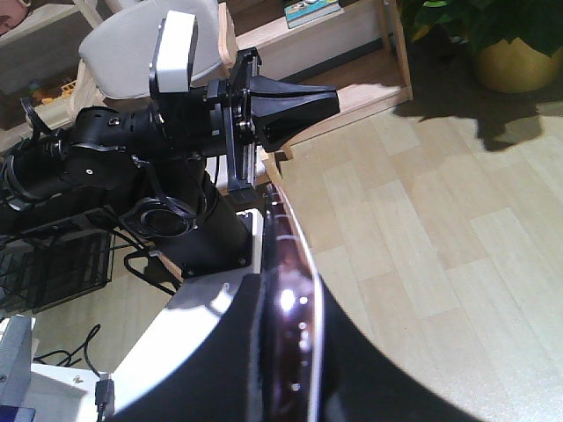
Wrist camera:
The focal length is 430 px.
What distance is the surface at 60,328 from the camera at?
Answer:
About 1.66 meters
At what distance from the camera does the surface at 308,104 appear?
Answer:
About 0.36 meters
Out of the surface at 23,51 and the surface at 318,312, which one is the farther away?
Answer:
The surface at 23,51
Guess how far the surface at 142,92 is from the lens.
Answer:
About 1.42 meters
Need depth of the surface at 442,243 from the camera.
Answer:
About 1.34 meters
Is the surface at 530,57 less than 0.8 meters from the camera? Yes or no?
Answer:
No
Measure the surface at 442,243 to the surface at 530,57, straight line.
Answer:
About 0.70 meters
